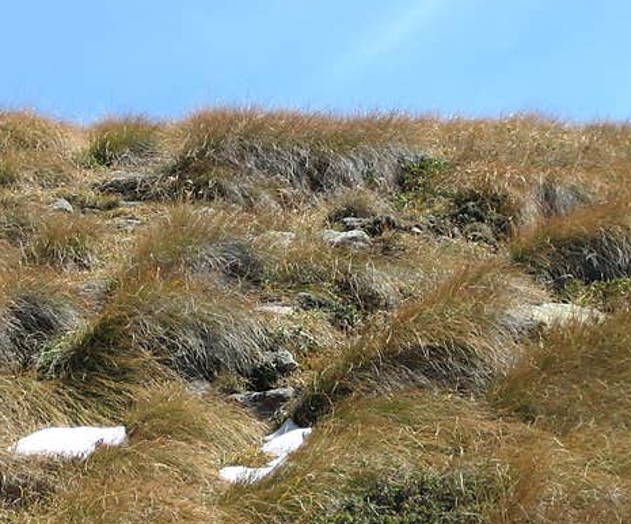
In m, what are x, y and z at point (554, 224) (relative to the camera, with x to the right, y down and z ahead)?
(2.31, -0.36, 12.39)

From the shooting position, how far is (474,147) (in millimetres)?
14800

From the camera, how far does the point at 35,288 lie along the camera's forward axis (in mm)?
9888

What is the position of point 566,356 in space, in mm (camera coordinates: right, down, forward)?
(1802, 679, 9198)

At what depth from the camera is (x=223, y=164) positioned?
13.6 m

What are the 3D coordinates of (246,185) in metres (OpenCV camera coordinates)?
(-0.74, -0.81, 13.32)

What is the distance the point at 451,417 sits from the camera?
329 inches

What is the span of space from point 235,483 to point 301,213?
231 inches

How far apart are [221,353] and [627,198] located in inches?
209

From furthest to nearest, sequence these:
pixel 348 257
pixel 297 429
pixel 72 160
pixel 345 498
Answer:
pixel 72 160 → pixel 348 257 → pixel 297 429 → pixel 345 498

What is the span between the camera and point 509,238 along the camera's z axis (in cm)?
1294

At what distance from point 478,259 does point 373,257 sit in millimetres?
1025

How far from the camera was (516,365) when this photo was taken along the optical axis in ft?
30.1

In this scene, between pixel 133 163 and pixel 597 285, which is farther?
pixel 133 163

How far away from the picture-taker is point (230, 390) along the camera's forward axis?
930 cm

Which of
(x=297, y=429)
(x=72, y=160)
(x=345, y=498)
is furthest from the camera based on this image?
(x=72, y=160)

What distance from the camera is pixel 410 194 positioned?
45.0 ft

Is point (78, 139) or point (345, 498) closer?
point (345, 498)

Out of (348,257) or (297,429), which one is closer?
(297,429)

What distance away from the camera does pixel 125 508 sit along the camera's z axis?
6845mm

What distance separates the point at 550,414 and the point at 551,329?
4.76ft

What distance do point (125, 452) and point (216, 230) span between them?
3.81 meters

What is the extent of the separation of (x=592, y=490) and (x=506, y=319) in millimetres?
2732
